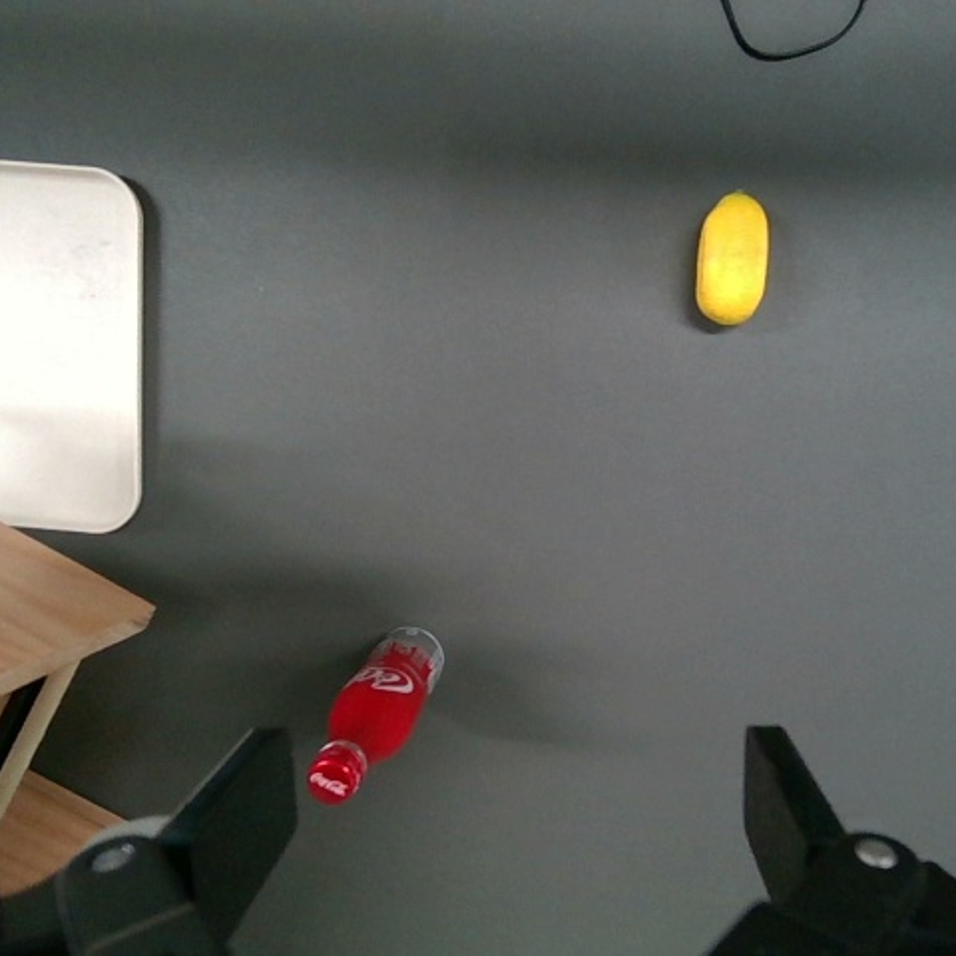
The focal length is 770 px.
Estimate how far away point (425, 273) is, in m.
0.560
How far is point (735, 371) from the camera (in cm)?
56.5
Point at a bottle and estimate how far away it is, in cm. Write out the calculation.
Location: (375, 712)
Edge pixels: (336, 697), (409, 734)
Size in the image = √((409 - 336)² + (734 - 697)²) = 82 px
Actual size ≈ 5.1 cm
Depth = focal length · actual size / size in the image = 770 · 5.1 / 82 = 47.9 cm
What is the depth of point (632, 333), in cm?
56.2
